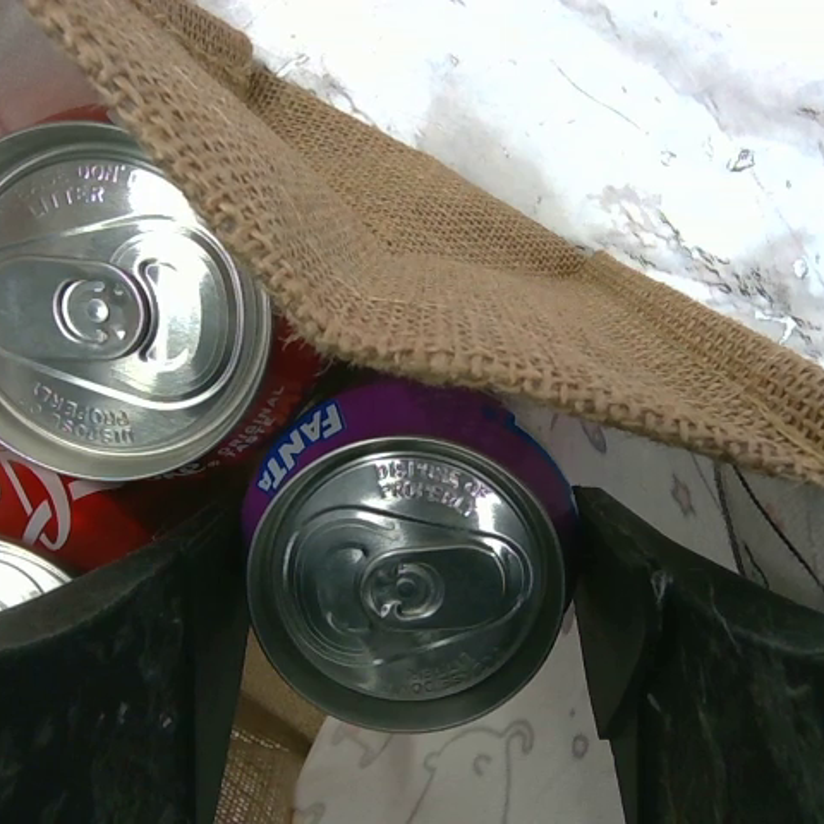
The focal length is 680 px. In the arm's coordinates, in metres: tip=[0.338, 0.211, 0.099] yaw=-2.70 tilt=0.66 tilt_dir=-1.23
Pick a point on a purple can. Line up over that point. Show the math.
Purple can: at (385, 517)
Spot straight below the gripper: (417, 497)
Offset right in the picture ~ -0.007 m
Offset up in the picture ~ 0.013 m, ignoring height (the point only appears below the landing spot because of the viewpoint)
Picture right, in the arm's axes = (cos(yaw), sin(yaw)) = (cos(-2.70), sin(-2.70)) = (-0.904, -0.427)
Picture up, in the arm's axes = (-sin(yaw), cos(yaw)) = (0.427, -0.904)
Move = offset right * picture right + offset up * picture up = -0.007 * (-0.904, -0.427) + 0.013 * (0.427, -0.904) = (0.012, -0.009) m
Target = tip + move = (0.338, 0.211) + (0.012, -0.009) = (0.350, 0.202) m
Length of the move = sqrt(0.012**2 + (-0.009)**2) = 0.015 m
Lined up before moving (within 0.02 m)? 0.015 < 0.02, so yes
